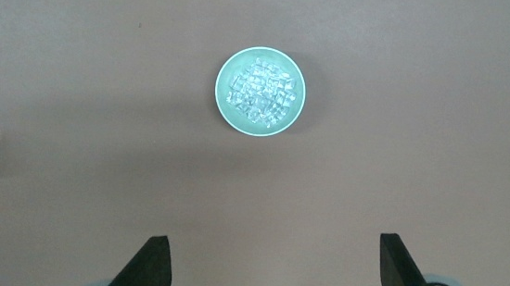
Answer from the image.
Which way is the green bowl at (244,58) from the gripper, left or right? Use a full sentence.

The side of the gripper that the green bowl at (244,58) is on is the left.

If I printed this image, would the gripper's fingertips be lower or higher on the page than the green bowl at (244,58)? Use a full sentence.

The gripper's fingertips are lower in the image.

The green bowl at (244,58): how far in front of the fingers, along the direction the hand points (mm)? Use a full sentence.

Only counting the approach direction, the green bowl at (244,58) is forward of the fingertip plane by 403 millimetres.

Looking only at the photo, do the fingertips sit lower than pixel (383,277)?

No.

